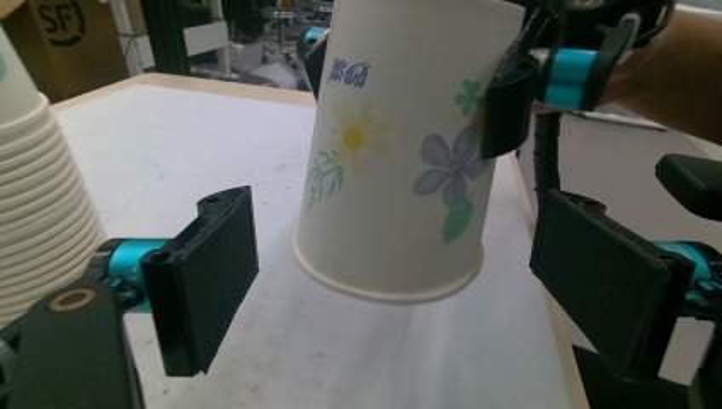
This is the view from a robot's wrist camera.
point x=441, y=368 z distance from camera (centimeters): 18.4
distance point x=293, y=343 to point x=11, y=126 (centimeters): 15.6
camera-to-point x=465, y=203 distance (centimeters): 10.3
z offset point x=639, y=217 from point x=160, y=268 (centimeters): 127.2
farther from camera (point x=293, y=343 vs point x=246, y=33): point x=246, y=33
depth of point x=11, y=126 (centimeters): 15.1
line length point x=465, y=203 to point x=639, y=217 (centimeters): 157.4
